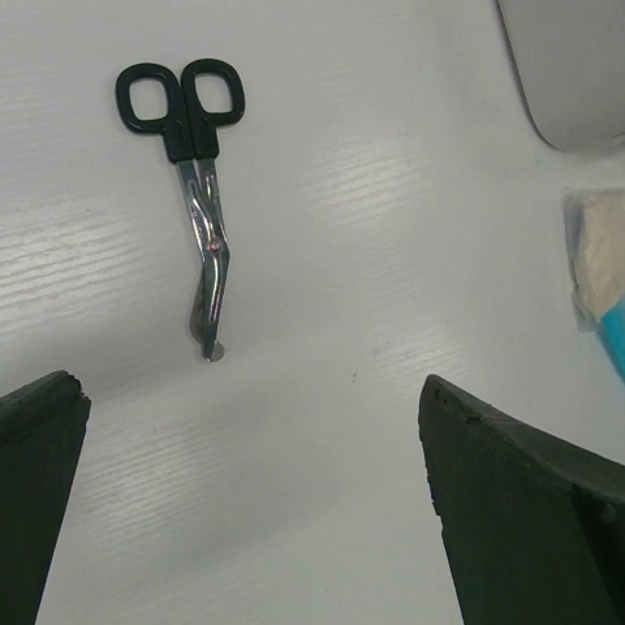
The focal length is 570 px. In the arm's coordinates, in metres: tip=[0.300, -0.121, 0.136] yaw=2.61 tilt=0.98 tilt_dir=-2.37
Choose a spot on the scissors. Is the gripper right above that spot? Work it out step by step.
Scissors: at (188, 124)
Spot straight below the gripper: (162, 362)
Gap right in the picture ≈ 0.010 m
Gap up in the picture ≈ 0.115 m
Picture right, in the arm's axes = (cos(yaw), sin(yaw)) = (cos(2.61), sin(2.61)) = (-0.862, 0.507)
Picture up, in the arm's axes = (-sin(yaw), cos(yaw)) = (-0.507, -0.862)
Move = gap right · picture right + gap up · picture up = 0.010 · (-0.862, 0.507) + 0.115 · (-0.507, -0.862) = (-0.067, -0.094) m
New position = tip + move = (0.300, -0.121) + (-0.067, -0.094) = (0.233, -0.215) m
Length of the move = √((-0.067)² + (-0.094)²) = 0.115 m
Lined up (within 0.02 m)? 0.115 ≥ 0.02, so no
